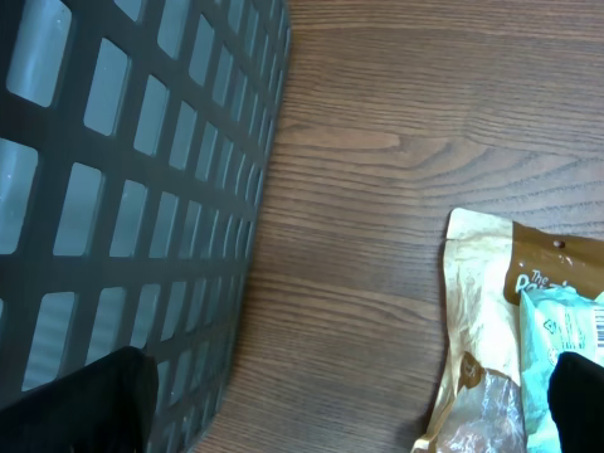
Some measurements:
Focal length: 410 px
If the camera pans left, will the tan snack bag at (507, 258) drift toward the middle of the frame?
No
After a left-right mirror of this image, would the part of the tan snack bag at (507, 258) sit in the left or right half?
Left
